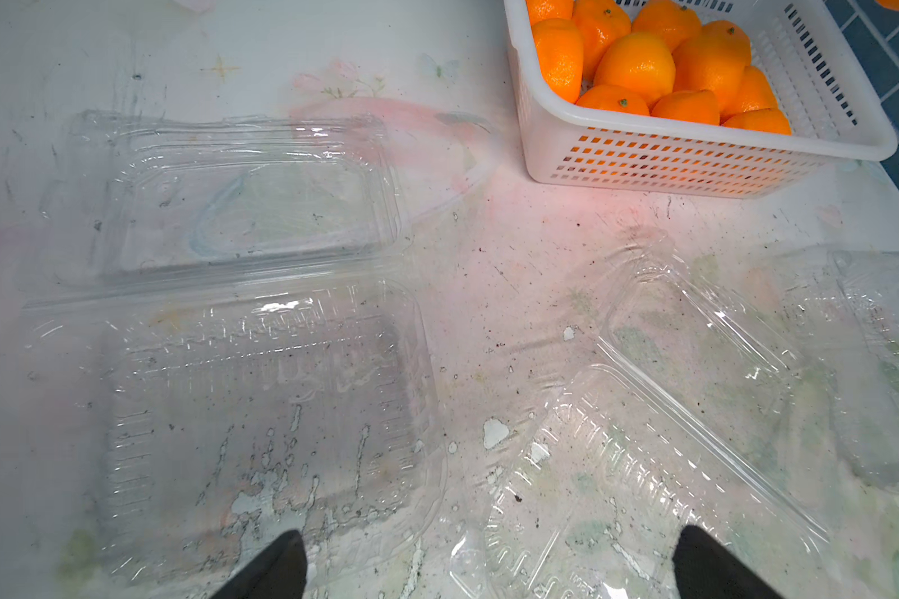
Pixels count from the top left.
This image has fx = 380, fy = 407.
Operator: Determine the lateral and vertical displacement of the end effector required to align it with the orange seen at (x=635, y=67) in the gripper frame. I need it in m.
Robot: Right by 0.128 m / up by 0.122 m
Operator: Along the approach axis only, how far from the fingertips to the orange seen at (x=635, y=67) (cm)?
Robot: 32.9 cm
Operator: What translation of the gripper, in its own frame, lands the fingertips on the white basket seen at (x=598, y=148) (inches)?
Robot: Right by 3.4 in / up by 2.5 in / forward by 10.3 in
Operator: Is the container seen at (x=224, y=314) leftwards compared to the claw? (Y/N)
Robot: Y
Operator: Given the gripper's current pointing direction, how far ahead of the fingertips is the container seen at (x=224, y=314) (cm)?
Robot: 17.0 cm
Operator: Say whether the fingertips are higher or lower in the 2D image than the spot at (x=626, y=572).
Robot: Higher
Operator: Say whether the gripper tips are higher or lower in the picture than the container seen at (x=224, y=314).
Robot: Lower
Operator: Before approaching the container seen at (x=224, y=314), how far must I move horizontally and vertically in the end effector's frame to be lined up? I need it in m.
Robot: Left by 0.182 m / down by 0.027 m
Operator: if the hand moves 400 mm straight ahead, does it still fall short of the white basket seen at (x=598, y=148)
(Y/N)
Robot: N
